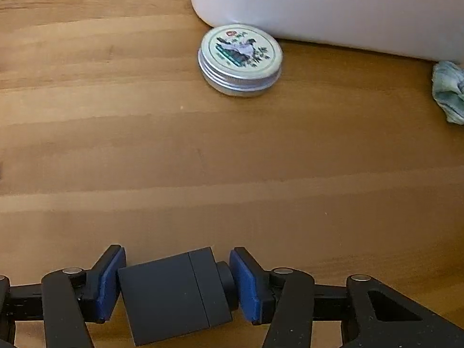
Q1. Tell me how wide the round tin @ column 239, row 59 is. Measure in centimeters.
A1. 5.1

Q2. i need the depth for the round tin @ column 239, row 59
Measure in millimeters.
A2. 208

